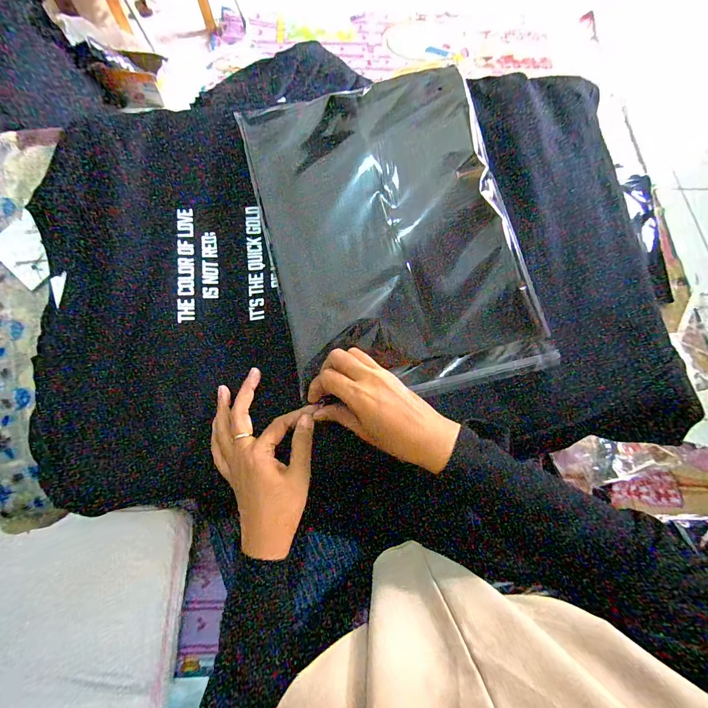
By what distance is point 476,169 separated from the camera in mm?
377

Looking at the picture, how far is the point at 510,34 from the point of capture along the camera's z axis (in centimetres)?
102.6

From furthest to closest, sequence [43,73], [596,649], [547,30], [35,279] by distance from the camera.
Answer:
[547,30] > [43,73] > [35,279] > [596,649]

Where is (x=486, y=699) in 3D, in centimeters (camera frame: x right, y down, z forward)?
(7.6, 19.6, 19.6)

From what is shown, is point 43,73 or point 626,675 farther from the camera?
point 43,73

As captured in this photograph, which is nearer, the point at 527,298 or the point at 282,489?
the point at 282,489

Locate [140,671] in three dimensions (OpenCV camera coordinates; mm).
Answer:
(-296, 441, 480)

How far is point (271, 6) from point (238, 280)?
3.774 feet

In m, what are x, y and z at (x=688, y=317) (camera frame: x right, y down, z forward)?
(0.714, -0.078, 0.737)

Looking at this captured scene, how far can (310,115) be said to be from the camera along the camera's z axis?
1.306ft

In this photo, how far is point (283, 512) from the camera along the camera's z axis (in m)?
0.299

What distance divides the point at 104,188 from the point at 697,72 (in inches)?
53.63

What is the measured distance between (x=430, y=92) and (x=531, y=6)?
1.128 meters

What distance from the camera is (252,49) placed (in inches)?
39.41

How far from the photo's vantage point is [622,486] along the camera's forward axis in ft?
2.040

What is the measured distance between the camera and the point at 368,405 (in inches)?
11.72

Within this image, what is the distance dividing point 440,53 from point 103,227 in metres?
1.094

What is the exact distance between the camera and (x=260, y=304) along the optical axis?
378 mm

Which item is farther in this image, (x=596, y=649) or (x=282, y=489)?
(x=282, y=489)

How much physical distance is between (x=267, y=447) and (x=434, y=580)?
0.623 feet

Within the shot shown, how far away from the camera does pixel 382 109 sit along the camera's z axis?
0.388m

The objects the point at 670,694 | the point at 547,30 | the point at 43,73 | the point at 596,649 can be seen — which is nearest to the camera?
the point at 670,694

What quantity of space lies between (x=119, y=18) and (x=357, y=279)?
3.786ft
